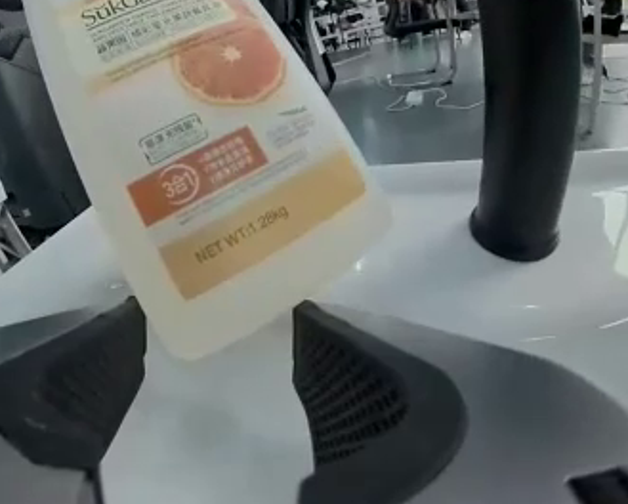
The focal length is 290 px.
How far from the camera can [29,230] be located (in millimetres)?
878

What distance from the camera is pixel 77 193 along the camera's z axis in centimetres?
93.7

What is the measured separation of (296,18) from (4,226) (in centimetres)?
110.9

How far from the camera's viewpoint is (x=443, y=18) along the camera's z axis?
5.183ft

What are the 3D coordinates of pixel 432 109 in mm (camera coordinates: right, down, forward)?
(720, -756, 1555)

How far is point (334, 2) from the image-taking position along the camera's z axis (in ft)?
13.011

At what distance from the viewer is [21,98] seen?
609mm

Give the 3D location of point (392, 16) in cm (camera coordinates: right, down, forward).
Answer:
(65.8, -152.6, 161.1)

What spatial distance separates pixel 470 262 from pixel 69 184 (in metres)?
1.337

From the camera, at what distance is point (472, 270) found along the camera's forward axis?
0.492 ft

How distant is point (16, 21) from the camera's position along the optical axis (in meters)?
0.471

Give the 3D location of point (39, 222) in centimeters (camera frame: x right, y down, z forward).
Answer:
(-114.1, -4.8, 87.1)

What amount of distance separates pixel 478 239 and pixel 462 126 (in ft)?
4.796

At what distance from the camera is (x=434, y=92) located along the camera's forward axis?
1766mm

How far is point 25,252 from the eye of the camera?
1.692 feet

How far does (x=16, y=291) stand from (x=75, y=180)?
1.123m
